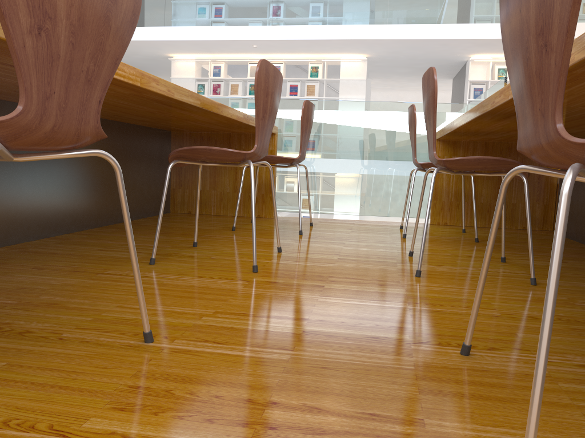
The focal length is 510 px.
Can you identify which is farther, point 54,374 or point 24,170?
point 24,170

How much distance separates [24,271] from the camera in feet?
5.05

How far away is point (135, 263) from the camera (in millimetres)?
936

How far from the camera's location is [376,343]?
1.02m

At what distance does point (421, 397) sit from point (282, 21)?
317 inches

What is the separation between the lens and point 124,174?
9.29 ft

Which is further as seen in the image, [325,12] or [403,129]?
[325,12]

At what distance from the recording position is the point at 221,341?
1000mm

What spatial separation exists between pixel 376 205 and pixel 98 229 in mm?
1790

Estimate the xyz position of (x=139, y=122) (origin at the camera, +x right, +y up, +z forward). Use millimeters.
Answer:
(-842, 531, 2793)

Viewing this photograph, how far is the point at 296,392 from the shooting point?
0.78m

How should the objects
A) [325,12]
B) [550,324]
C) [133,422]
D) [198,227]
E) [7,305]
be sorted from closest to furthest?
1. [550,324]
2. [133,422]
3. [7,305]
4. [198,227]
5. [325,12]

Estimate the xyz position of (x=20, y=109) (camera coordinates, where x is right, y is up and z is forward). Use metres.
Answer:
(-0.35, 0.14, 0.65)

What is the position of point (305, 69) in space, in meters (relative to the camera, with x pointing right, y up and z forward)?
(0.29, 3.33, 11.28)

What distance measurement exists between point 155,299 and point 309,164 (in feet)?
7.47

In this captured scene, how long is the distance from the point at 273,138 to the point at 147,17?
6.29m

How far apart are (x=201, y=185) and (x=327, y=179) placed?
0.85 metres

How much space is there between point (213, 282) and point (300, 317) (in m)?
0.41

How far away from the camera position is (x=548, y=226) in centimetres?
323

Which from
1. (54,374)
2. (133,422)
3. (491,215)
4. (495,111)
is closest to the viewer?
(133,422)

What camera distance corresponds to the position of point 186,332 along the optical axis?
3.43 ft

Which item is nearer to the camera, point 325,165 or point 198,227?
point 198,227

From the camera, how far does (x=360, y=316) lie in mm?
1205
